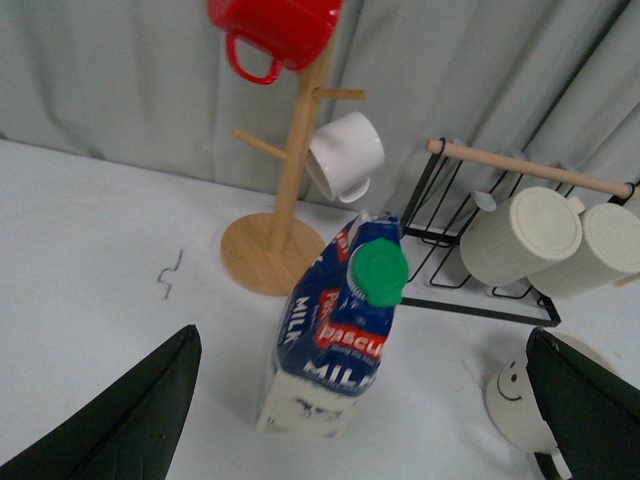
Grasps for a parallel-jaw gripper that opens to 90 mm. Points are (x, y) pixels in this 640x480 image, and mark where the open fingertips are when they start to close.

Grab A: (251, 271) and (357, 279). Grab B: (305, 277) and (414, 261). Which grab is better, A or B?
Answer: B

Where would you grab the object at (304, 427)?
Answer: [[293, 273], [426, 272]]

